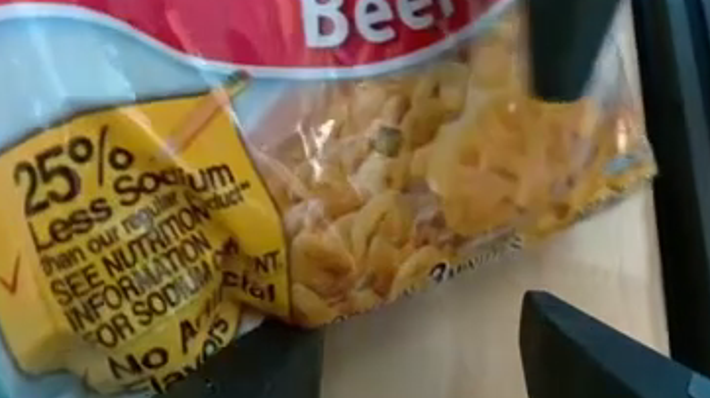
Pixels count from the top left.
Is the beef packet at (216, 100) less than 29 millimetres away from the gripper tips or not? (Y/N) N.
